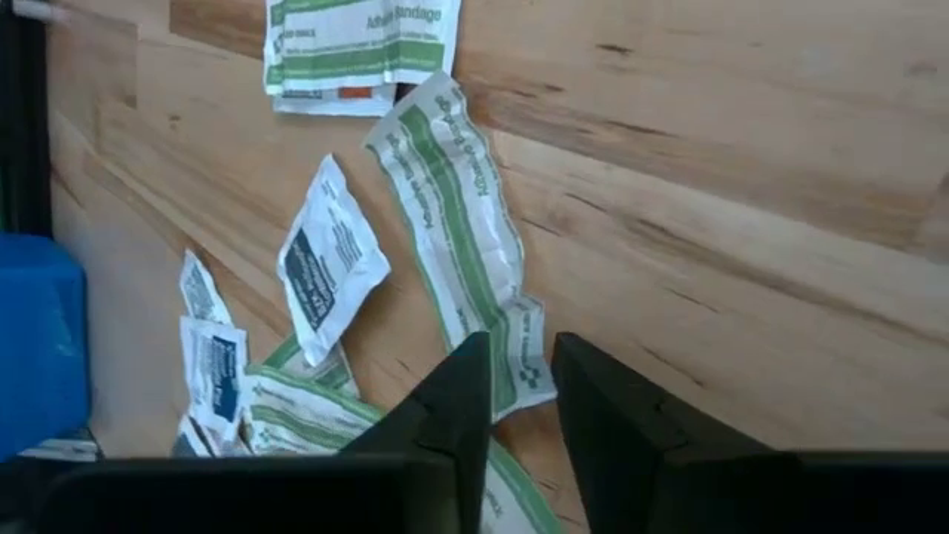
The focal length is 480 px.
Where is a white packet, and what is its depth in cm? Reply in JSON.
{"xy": [426, 143], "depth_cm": 12.9}
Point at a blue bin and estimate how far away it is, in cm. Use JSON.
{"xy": [45, 355], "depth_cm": 34.1}
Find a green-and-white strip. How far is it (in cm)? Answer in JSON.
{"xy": [307, 420], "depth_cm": 17.7}
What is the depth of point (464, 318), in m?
0.126
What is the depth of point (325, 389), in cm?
16.8
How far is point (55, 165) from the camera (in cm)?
36.9
